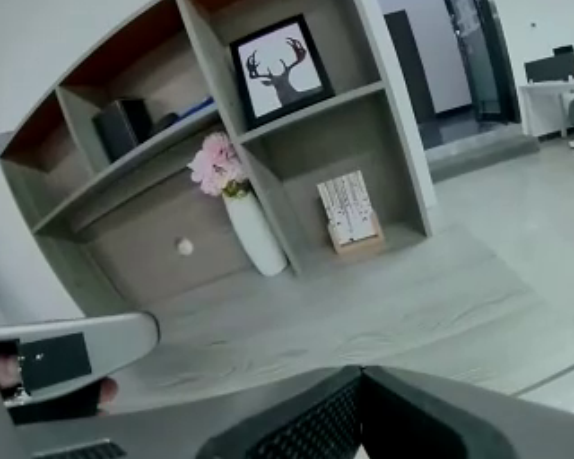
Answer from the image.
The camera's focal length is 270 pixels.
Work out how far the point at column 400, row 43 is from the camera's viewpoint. It's about 320.5 cm away.
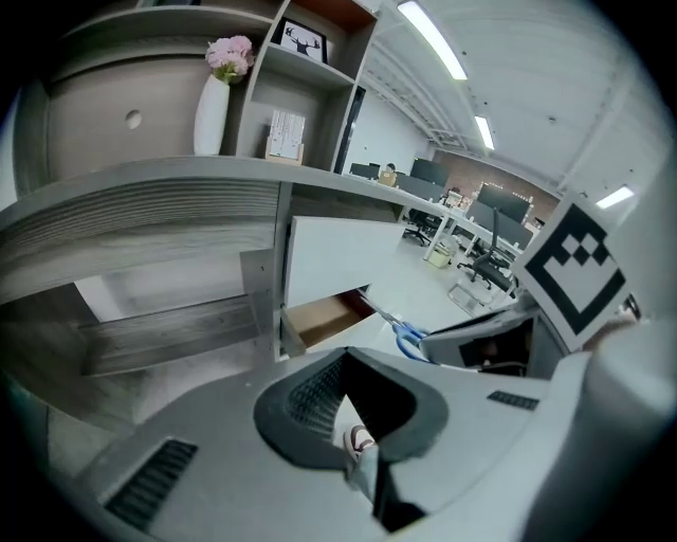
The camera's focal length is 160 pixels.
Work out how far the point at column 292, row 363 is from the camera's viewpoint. It's about 8.1 cm away.
